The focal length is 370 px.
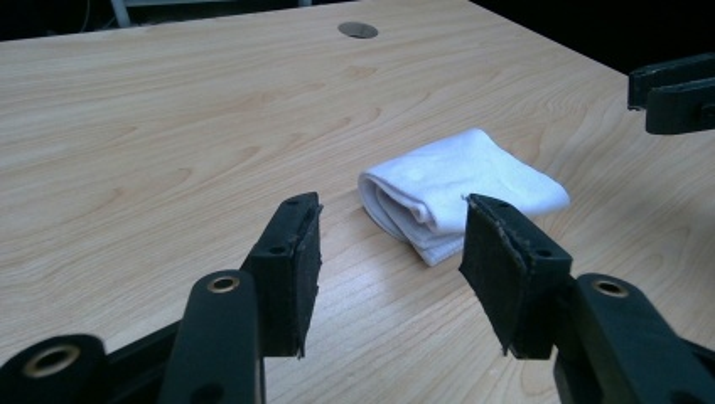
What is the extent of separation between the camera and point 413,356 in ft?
0.58

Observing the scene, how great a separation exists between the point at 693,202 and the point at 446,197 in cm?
24.5

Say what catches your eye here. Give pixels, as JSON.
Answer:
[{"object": "cloth", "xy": [459, 192]}]

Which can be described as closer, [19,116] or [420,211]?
[420,211]

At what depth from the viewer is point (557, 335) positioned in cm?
7.1

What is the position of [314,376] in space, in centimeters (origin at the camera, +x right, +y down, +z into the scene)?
(-2.0, 7.9, 16.6)

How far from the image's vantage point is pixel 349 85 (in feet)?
1.15

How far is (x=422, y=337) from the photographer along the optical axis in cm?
18.6

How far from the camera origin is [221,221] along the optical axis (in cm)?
22.0

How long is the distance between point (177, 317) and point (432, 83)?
315mm

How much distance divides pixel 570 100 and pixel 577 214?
18.6 cm

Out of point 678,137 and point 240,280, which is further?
point 678,137

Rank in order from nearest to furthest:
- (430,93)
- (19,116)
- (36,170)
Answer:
(36,170) < (19,116) < (430,93)

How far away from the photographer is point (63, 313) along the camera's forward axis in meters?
0.17

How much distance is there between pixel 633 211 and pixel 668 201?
42 millimetres

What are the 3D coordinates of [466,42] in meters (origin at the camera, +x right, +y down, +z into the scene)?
(0.138, -0.204, 0.465)

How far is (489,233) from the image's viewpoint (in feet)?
0.28

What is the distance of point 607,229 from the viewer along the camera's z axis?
0.26 metres
